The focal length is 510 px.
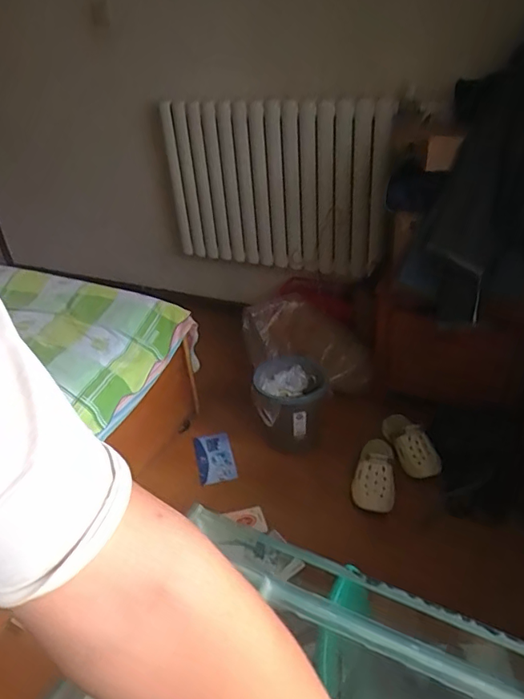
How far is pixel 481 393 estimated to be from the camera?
1.61 meters

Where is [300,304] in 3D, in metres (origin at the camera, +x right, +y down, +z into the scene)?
(0.154, -0.183, 2.053)

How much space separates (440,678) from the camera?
329 millimetres

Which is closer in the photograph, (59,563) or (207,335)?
(59,563)

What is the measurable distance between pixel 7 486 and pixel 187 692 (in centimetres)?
12.4

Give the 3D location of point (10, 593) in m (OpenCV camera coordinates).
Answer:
(-0.098, 0.095, 0.198)

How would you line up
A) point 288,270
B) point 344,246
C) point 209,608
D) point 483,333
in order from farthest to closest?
point 288,270 > point 344,246 > point 483,333 > point 209,608

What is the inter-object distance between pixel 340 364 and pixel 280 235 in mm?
565

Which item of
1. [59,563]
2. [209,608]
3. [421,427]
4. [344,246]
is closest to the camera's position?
[59,563]

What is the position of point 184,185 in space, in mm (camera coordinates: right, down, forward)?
(-316, -671, 2077)

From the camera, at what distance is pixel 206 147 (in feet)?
6.36

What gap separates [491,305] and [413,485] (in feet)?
1.97

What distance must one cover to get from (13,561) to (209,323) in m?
1.83

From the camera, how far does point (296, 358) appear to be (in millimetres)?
1752

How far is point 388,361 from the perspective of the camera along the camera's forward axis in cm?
183.9

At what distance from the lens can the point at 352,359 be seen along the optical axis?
6.339 feet

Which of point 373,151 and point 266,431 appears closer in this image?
point 373,151

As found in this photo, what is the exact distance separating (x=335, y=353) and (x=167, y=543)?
5.841ft

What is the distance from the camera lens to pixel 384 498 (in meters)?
1.48

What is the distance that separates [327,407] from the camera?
1811mm

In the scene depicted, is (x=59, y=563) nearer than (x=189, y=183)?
Yes

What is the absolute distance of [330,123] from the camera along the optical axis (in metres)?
1.63
